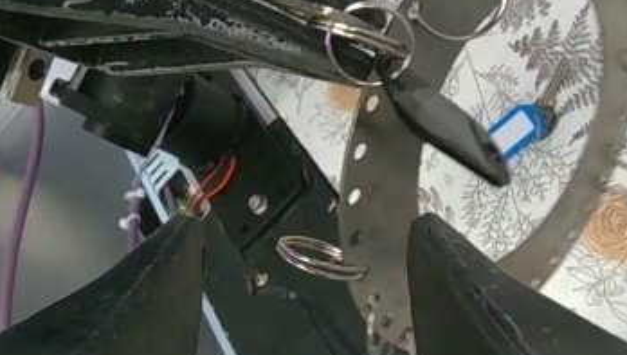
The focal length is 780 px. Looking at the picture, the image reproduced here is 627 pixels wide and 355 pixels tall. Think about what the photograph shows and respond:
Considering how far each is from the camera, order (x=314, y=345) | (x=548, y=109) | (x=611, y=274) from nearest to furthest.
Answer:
1. (x=611, y=274)
2. (x=548, y=109)
3. (x=314, y=345)

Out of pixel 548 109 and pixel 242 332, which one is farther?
pixel 242 332

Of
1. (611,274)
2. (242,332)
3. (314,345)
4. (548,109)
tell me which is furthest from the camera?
(242,332)

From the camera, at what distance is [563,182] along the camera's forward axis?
0.445 metres

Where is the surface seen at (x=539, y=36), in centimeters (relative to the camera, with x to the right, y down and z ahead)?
(14.2, -8.8, 48.5)

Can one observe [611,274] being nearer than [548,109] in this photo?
Yes

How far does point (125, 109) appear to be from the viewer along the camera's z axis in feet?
1.617

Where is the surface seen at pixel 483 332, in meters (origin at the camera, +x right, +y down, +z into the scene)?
(0.019, 0.017, 0.088)

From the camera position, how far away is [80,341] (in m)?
0.085

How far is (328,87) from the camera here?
57.3 centimetres

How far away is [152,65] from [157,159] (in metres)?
0.469

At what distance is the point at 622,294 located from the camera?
0.408m

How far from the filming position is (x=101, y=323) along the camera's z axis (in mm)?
90

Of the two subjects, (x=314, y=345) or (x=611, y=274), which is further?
(x=314, y=345)

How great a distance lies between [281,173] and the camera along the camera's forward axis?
562 mm

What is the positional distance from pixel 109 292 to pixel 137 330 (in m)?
0.010

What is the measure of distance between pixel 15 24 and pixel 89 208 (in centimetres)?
53.2

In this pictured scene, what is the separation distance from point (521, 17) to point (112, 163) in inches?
14.87

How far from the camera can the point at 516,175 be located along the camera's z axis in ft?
1.524

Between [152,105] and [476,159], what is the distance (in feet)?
1.166

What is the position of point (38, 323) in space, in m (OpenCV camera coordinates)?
(-0.032, 0.017, 0.093)

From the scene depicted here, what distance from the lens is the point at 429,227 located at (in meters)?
0.132

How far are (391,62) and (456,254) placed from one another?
6.3 cm
